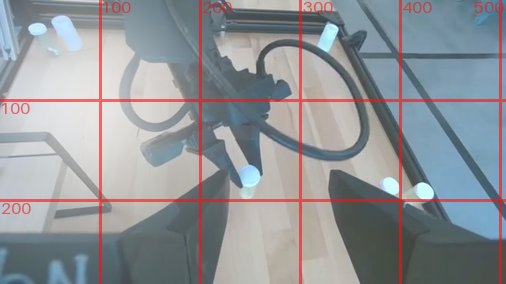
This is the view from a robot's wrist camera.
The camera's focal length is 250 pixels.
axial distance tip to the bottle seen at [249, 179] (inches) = 6.7
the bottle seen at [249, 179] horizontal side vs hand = left
